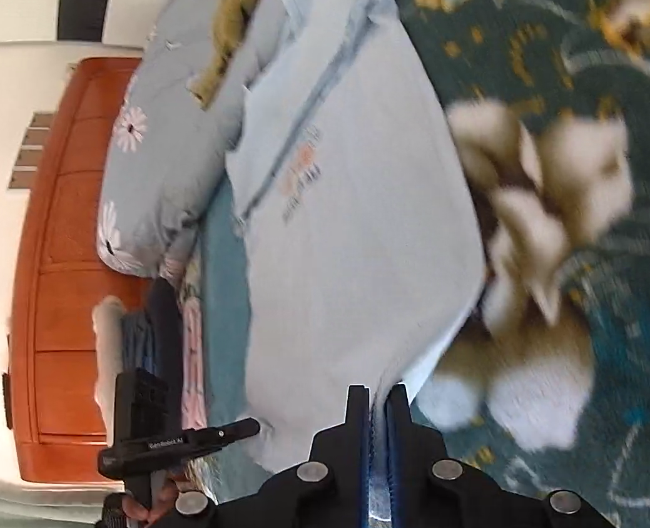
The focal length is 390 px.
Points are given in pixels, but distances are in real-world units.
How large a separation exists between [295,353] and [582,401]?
0.815 ft

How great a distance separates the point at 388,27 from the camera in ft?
0.771

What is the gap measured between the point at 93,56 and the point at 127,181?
1.202 metres

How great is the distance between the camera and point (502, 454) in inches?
5.37

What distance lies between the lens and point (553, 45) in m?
0.126

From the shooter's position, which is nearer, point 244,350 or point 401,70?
point 401,70

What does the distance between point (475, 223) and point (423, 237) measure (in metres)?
0.035

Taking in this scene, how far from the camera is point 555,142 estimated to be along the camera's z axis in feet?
0.426

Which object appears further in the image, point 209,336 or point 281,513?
point 209,336

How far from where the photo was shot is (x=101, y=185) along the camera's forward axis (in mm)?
1206

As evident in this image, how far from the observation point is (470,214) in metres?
0.170

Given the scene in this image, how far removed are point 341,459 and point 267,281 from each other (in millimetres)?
328

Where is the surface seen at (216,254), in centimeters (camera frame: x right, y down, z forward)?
(-20.1, -2.0, 69.2)

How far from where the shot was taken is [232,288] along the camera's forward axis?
0.573m

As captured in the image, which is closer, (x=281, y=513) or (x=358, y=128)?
(x=281, y=513)

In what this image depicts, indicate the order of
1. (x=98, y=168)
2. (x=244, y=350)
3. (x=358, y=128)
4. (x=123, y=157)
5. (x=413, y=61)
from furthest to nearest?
1. (x=98, y=168)
2. (x=123, y=157)
3. (x=244, y=350)
4. (x=358, y=128)
5. (x=413, y=61)

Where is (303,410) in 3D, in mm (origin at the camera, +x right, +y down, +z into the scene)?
(-20, 120, 304)

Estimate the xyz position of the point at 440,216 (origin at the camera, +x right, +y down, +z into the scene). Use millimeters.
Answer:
(57, -24, 187)

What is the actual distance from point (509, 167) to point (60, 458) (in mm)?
1354

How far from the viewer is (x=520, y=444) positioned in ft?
0.426

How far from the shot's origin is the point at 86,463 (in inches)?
36.38

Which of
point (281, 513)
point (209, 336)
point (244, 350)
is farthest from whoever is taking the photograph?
point (209, 336)

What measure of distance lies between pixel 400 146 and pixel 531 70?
0.095 m
